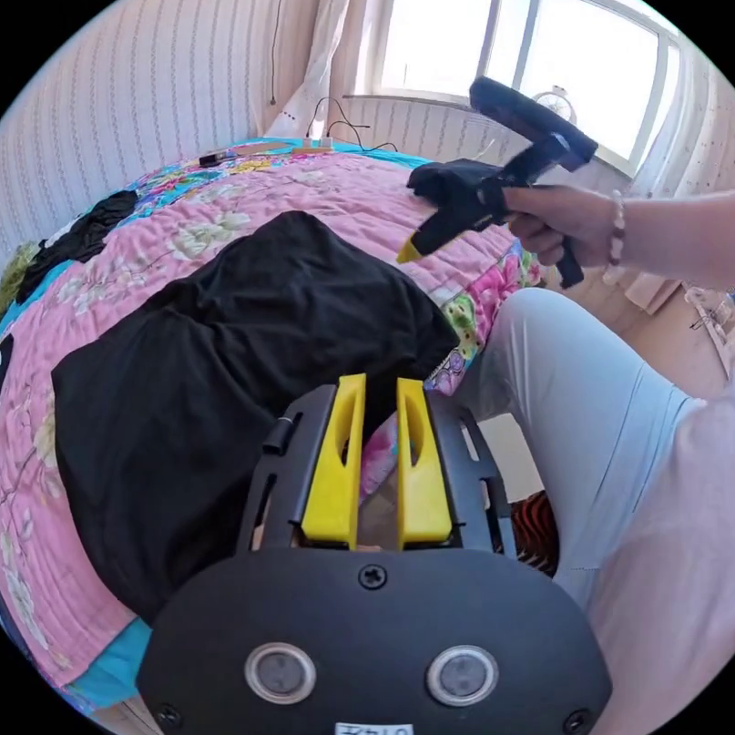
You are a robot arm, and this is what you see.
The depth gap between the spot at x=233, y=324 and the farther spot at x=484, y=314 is 5.5 inches.
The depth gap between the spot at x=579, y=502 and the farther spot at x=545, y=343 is 4.8 inches.
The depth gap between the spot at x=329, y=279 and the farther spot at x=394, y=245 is 3.7 inches.
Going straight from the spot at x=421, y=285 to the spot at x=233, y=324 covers 9.5 inches.
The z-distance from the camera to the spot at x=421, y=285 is 13.3 inches.
